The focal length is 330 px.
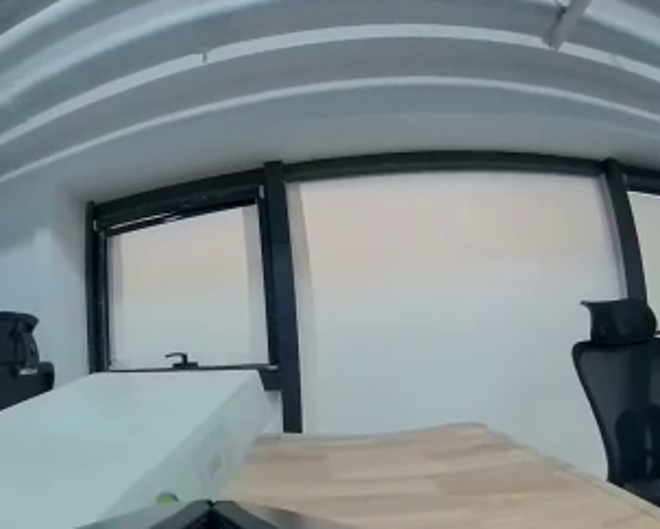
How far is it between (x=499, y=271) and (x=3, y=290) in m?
2.138

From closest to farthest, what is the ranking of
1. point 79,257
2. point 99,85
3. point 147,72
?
point 99,85 < point 147,72 < point 79,257

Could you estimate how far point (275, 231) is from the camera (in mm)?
1317

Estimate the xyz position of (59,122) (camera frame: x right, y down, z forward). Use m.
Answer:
(-1.051, -0.663, 1.062)

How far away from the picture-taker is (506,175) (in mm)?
1512

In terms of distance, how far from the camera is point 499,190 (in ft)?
4.897

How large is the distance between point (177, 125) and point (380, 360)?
120.9cm

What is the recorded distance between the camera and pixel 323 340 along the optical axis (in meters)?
1.298

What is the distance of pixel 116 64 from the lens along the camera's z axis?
0.901 meters

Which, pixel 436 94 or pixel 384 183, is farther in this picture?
pixel 384 183

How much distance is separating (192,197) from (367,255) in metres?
0.778

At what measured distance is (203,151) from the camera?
1.238m

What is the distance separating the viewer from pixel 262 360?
1268 mm

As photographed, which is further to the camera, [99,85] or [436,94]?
[436,94]

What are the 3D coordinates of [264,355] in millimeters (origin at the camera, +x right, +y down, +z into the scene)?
(-251, 364, 1272)

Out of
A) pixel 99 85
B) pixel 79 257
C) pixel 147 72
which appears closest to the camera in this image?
pixel 99 85

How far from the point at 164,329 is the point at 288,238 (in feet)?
2.168

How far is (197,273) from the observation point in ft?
4.377

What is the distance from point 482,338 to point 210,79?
1.434 metres

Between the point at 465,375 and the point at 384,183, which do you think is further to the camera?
the point at 384,183

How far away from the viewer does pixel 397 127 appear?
130.2 cm

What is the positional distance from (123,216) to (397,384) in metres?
1.406

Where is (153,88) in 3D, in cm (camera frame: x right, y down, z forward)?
(-61.0, -70.3, 109.9)
